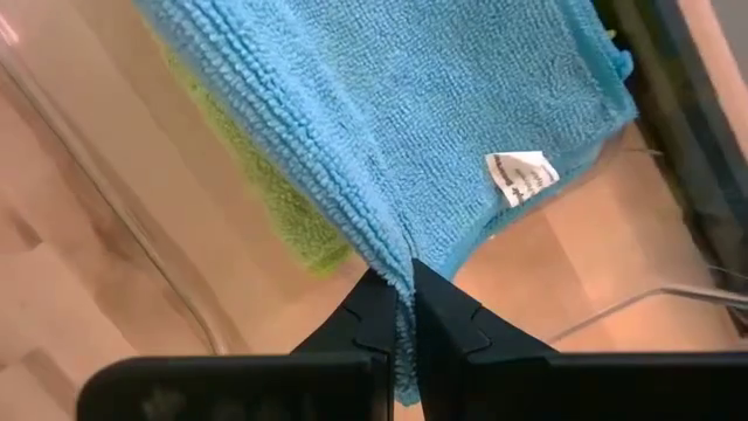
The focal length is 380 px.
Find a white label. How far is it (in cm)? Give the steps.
Pixel: (523, 173)
Endpoints: (497, 183), (542, 154)
Apparent size = sqrt((542 - 497)**2 + (183 - 154)**2) = 54 px
Actual size ~ 2.3 cm
Distance = focal length * actual size / apparent size = 380 * 2.3 / 54 = 16.2 cm
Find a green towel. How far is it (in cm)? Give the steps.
Pixel: (307, 233)
Endpoints: (173, 73), (336, 265)
Apparent size = sqrt((336 - 173)**2 + (265 - 73)**2) = 252 px
Actual size ~ 11.2 cm
Distance = focal length * actual size / apparent size = 380 * 11.2 / 252 = 16.9 cm
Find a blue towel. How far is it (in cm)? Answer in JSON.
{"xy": [380, 89], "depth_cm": 14.7}
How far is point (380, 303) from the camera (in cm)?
7.6
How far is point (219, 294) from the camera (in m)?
0.19
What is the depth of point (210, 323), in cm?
19.6
